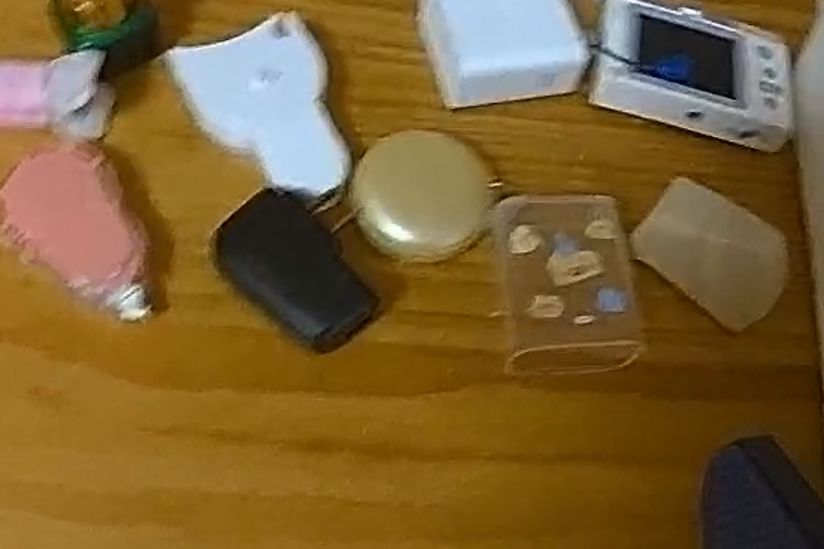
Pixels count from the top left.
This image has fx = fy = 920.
A tight bounding box around the black key fob must grow to also include the round gold compact. Which side edge has to be pushed outward, the right or left one?
right
Sweeping the round gold compact away from the black key fob means moving it which way in the image, right or left?
right
